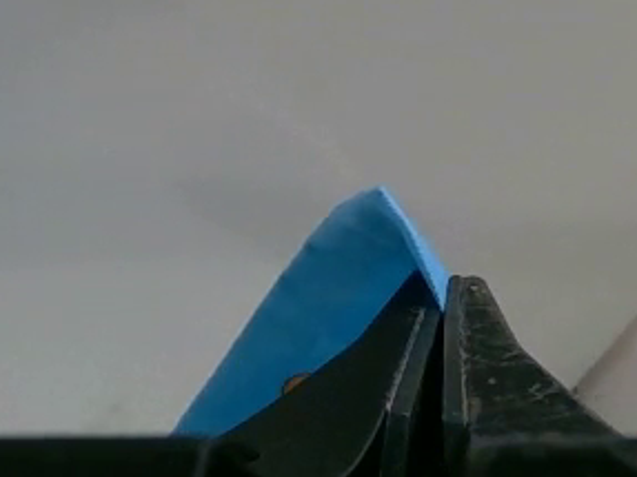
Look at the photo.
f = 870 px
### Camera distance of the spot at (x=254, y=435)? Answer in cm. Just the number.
8

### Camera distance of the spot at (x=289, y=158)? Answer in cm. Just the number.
53

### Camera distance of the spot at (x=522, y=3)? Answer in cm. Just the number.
51

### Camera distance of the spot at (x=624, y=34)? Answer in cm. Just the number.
57

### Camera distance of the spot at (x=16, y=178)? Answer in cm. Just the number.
47

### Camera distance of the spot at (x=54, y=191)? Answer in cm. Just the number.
49

